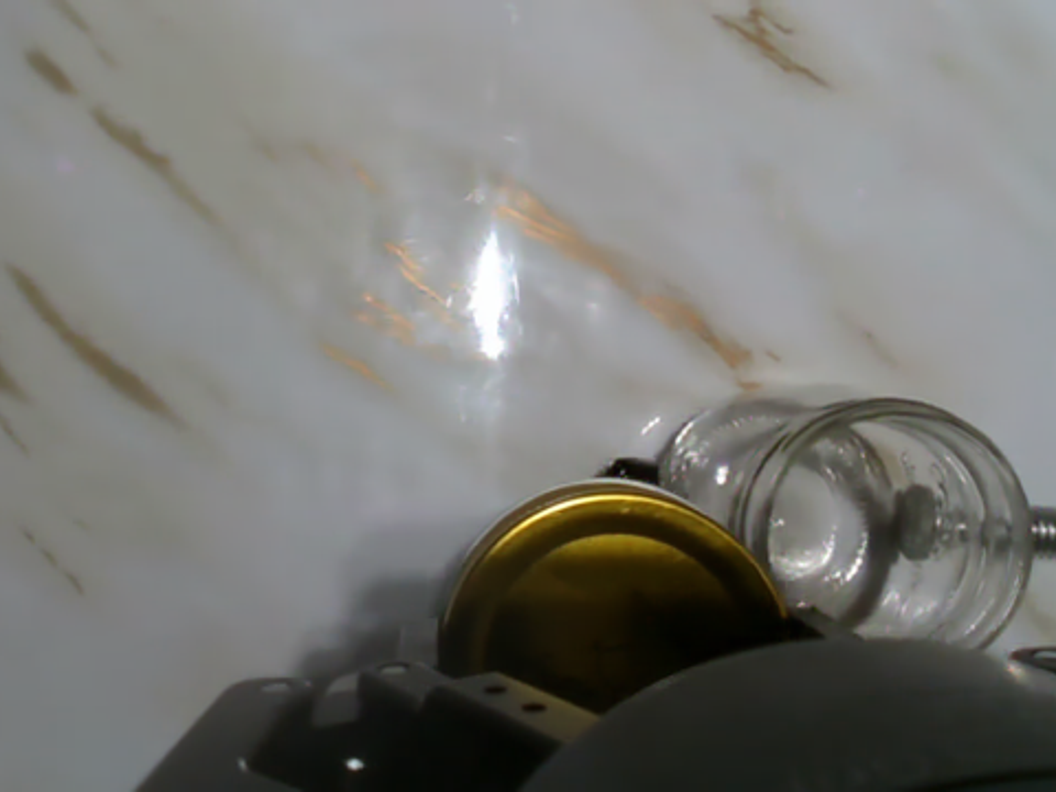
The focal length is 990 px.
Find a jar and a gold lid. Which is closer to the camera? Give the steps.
Jar: at (863, 491), depth: about 32.6 cm
Gold lid: at (610, 592), depth: about 20.6 cm
Depths: 20.6 < 32.6
Answer: gold lid
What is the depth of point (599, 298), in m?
0.329
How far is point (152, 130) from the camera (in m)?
0.329
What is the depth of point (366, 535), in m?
0.326
